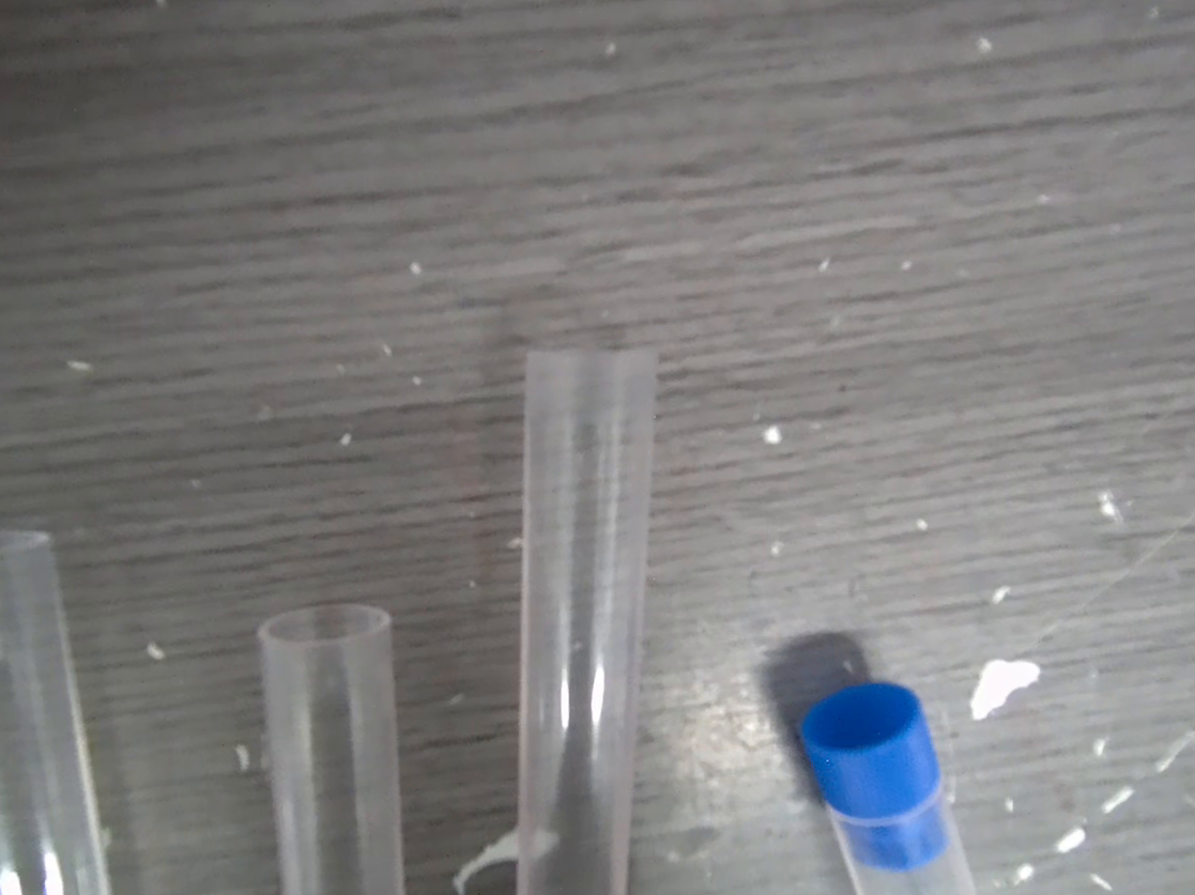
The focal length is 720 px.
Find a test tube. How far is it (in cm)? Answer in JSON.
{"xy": [586, 392], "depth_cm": 9.1}
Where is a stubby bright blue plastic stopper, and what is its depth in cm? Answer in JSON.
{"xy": [864, 730], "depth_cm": 9.4}
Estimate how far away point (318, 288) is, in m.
0.087
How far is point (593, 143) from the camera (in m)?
0.087
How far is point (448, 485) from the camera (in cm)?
9.3
